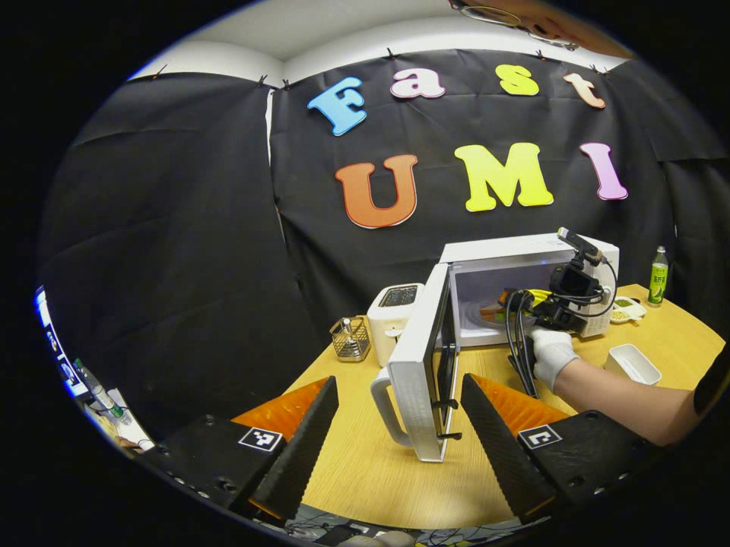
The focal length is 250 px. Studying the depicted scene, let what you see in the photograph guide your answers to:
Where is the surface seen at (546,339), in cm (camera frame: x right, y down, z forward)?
(23.6, 10.2, 24.5)

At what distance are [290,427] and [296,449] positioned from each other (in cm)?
1.7

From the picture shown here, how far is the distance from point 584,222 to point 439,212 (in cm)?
56.3

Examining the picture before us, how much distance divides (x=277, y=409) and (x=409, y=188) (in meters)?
0.82

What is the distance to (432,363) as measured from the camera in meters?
0.21

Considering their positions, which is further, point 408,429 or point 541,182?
point 541,182

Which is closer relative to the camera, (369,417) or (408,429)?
(408,429)

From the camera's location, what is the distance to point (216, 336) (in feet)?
2.14

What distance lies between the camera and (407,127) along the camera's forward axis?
73.6 centimetres

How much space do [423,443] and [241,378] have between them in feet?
2.35

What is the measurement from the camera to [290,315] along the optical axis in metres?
0.88

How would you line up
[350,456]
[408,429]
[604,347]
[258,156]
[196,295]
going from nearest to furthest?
1. [408,429]
2. [350,456]
3. [604,347]
4. [196,295]
5. [258,156]

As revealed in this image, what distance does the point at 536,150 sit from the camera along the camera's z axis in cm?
61.8

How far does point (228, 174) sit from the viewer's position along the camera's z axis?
67.8 cm

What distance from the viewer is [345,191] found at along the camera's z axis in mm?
827

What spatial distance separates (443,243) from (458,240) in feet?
0.17

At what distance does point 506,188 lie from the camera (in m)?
0.70

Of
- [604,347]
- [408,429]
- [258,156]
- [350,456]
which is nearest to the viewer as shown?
[408,429]

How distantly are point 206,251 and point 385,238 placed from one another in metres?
0.60

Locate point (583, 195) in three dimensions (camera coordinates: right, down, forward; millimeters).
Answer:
(775, -338, 572)

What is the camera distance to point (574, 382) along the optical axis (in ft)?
0.56

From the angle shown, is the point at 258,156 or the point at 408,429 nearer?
the point at 408,429

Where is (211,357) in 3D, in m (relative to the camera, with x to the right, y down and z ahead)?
(-0.507, 0.295, 0.628)
